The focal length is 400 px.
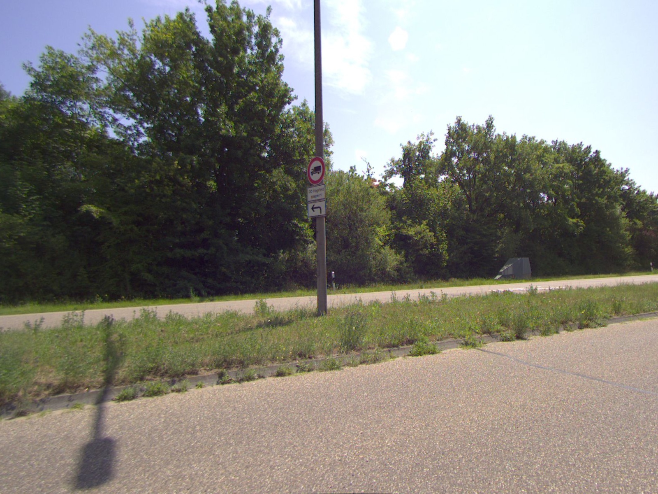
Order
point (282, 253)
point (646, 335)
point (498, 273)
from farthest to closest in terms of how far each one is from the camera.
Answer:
1. point (498, 273)
2. point (282, 253)
3. point (646, 335)

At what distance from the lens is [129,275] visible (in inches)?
743

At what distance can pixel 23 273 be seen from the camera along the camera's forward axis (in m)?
16.3

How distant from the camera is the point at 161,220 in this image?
2093cm

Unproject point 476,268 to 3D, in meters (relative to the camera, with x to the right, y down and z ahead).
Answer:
(11.33, 1.59, 30.29)

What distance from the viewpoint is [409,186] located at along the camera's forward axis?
29781 mm

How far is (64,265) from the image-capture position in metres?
17.1

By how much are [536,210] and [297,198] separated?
23608 millimetres

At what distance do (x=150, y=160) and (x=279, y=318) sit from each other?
12662mm

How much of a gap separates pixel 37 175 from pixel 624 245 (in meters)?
56.3

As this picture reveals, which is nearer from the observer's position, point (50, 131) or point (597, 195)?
point (50, 131)

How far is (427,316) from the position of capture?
8136 millimetres

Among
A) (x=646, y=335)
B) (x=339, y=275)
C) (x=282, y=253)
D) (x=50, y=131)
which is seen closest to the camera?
(x=646, y=335)

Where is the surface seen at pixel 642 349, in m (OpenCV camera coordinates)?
(4.88, 1.54, 5.98)

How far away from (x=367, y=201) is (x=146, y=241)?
13939 mm

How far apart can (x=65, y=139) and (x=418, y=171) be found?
23498 mm

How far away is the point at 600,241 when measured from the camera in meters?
46.1

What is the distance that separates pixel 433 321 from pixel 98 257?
1637cm

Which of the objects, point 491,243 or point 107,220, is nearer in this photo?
point 107,220

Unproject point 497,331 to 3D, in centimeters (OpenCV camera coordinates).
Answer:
(307, 147, 716)

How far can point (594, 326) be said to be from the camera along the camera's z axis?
7.86 m

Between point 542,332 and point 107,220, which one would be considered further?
point 107,220

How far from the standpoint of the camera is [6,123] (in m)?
19.9
